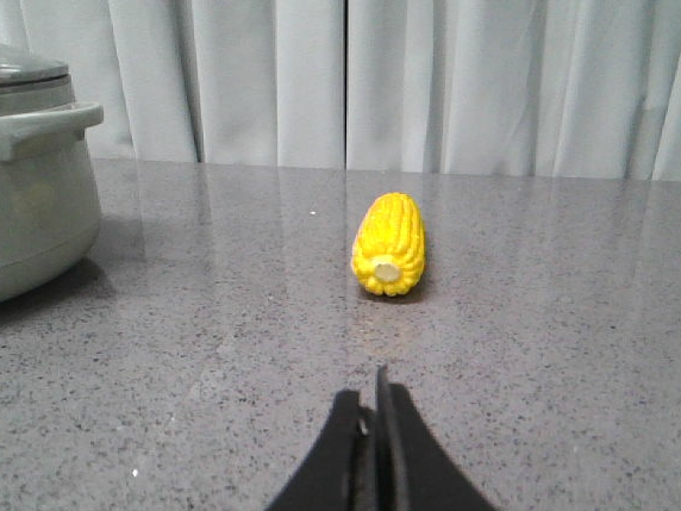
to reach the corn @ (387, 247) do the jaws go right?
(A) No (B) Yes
(B) Yes
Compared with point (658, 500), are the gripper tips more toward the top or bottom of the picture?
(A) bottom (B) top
(B) top
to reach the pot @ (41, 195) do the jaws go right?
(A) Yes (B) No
(B) No
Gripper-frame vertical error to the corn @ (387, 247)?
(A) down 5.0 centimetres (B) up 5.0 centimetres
(A) down 5.0 centimetres
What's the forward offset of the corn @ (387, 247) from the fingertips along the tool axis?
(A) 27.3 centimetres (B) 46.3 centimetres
(A) 27.3 centimetres
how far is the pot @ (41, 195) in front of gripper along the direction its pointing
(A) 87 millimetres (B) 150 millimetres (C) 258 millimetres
(C) 258 millimetres
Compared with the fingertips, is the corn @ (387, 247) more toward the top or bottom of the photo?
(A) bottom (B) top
(B) top
